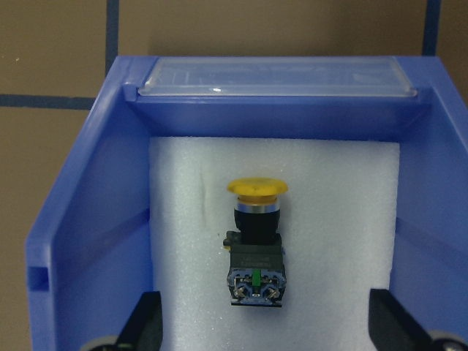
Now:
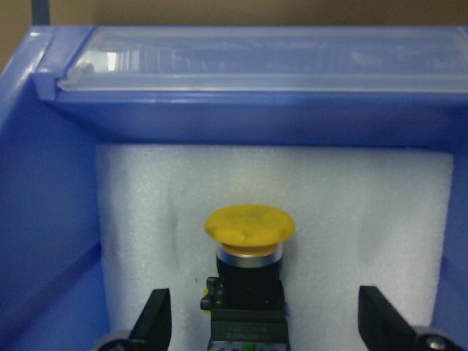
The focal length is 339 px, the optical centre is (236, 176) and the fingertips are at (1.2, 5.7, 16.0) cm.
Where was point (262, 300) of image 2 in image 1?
[266, 238]
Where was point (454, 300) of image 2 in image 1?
[407, 250]
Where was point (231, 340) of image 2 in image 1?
[244, 267]
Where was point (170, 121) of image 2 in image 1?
[205, 117]
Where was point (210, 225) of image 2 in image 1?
[231, 185]
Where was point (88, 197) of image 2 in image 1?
[143, 174]
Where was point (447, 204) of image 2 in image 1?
[397, 178]
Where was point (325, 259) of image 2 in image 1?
[312, 219]
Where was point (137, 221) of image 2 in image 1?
[178, 191]
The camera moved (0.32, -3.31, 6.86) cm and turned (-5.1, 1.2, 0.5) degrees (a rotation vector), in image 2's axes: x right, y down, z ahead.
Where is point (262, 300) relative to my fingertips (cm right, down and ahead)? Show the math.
Match in image 1: (266, 238)
Lens distortion: small
With the camera's turn undone = (266, 238) rotated by (5.1, -1.2, -0.5) degrees = (259, 207)
Parallax in y = 207 − 300 = -93 px
Pixels from centre = 207 − 176 = 31 px
Depth = (focal length × move down − pixels from centre × move ahead) / parallax = (339 × (-3.31) − 31 × 6.86) / (-93) = (-1122.09 − 212.66) / (-93) = -1334.75 / (-93) = 14.4 cm
Right of the camera = (x − centre x) × depth / focal length = (262 − 236) × 14.4 / 339 = 1.1 cm
Down from the camera = (y − centre y) × depth / focal length = (300 − 176) × 14.4 / 339 = 5.3 cm
From the fingertips = (right, down, depth) − fingertips = (1.1, 5.3, 14.4) − (1.2, 5.7, 16.0) = (-0.1, -0.4, -1.6) cm
Is that point where the fingertips would close? yes
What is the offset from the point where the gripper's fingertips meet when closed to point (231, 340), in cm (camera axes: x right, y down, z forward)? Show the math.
Match in image 1: (244, 267)
Lens distortion: small
With the camera's turn undone = (244, 267) rotated by (5.1, -1.2, -0.5) degrees = (237, 235)
Parallax in y = 235 − 340 = -105 px
Pixels from centre = 235 − 176 = 59 px
Depth = (focal length × move down − pixels from centre × move ahead) / parallax = (339 × (-3.31) − 59 × 6.86) / (-105) = (-1122.09 − 404.74) / (-105) = -1526.83 / (-105) = 14.5 cm
Right of the camera = (x − centre x) × depth / focal length = (231 − 236) × 14.5 / 339 = -0.2 cm
Down from the camera = (y − centre y) × depth / focal length = (340 − 176) × 14.5 / 339 = 7.0 cm
From the fingertips = (right, down, depth) − fingertips = (-0.2, 7.0, 14.5) − (1.2, 5.7, 16.0) = (-1.4, 1.3, -1.5) cm
Is that point where the fingertips would close? maybe
